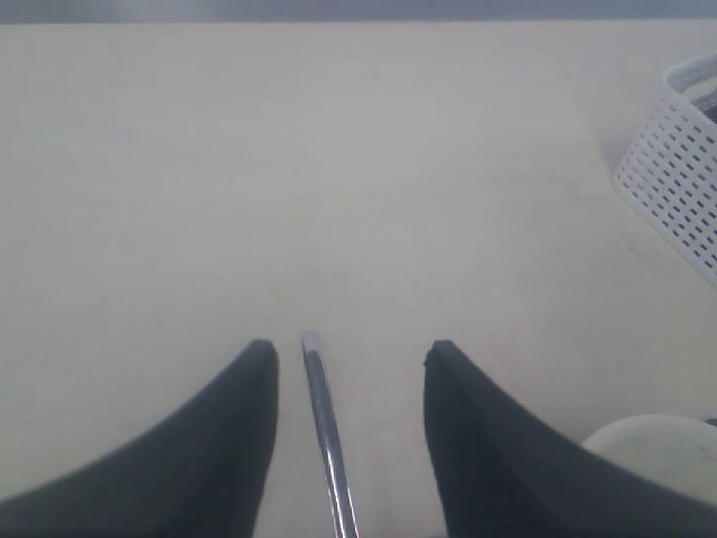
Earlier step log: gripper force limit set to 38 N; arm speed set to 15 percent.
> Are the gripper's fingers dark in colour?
Yes, they are dark.
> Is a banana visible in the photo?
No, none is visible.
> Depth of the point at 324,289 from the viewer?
The point at 324,289 sits about 33.4 cm away.
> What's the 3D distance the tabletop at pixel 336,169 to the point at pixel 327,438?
Roughly 19.2 cm in a straight line.
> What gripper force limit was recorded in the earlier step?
The recorded gripper force limit was 38 N.
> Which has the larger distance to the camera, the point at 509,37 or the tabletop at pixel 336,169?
I'd go with the point at 509,37.
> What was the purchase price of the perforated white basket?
The photo cannot show that.
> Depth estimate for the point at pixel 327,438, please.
It's roughly 27.9 cm from the lens.
